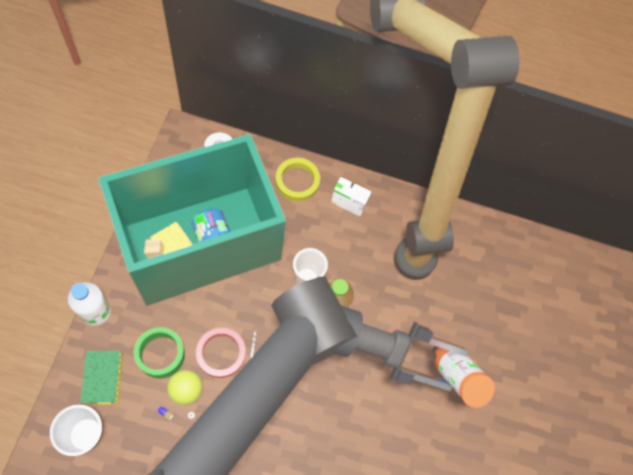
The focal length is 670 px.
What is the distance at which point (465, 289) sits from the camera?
1.50 meters

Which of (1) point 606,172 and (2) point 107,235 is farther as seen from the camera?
(2) point 107,235

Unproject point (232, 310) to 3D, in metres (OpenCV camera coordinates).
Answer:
(-0.176, 0.154, 1.440)

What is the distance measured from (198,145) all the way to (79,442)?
26.87 inches

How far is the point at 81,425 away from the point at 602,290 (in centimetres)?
115.9

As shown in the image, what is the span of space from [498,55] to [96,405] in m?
0.99

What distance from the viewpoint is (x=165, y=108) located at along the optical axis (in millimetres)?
2618

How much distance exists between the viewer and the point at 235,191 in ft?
5.04

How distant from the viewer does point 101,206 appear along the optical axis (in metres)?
2.45

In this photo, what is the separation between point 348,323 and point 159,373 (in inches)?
17.65

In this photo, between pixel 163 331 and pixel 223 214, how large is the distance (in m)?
0.28

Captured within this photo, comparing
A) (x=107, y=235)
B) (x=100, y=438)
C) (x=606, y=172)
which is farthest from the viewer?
(x=107, y=235)

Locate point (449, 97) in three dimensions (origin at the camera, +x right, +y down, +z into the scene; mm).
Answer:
(272, -286, 1367)

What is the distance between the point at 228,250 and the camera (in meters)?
1.32

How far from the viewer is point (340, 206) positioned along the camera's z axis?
1548 mm

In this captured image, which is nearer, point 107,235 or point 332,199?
point 332,199

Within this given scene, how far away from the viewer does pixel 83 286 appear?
1.29 meters

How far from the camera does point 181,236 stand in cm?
145.6

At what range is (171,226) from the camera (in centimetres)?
146.2

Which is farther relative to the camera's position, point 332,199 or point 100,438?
point 332,199

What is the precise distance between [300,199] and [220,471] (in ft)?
2.51

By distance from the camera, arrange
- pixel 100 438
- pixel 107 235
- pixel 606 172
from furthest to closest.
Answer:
pixel 107 235 > pixel 606 172 > pixel 100 438

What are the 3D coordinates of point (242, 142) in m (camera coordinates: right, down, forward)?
(-0.145, -0.187, 1.346)
